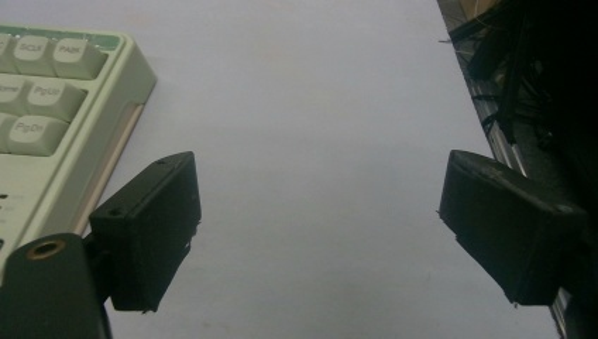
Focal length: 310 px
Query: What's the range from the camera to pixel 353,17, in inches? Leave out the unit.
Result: 9.9
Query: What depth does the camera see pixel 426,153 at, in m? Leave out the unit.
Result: 0.178
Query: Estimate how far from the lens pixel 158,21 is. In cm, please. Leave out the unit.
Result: 23.4
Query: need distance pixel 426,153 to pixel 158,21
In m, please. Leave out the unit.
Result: 0.217
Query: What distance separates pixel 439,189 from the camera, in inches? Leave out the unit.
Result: 6.4
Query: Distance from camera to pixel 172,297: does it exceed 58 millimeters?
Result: Yes.
